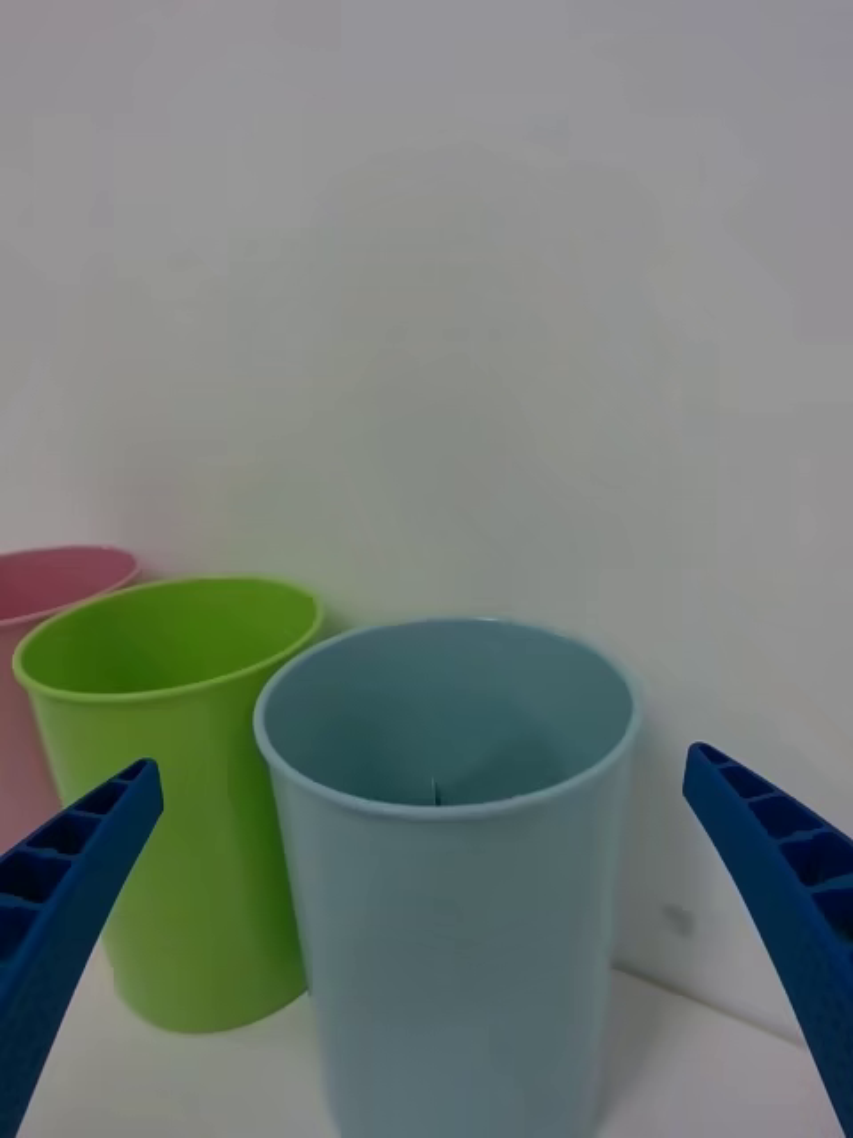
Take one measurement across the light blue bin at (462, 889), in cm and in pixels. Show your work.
Real size ≈ 13.3 cm
Edges: (290, 878), (615, 878)
Apparent size = 615 - 290 = 325 px
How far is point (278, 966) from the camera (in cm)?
39.7
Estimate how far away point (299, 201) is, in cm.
38.3
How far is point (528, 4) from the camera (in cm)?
30.3
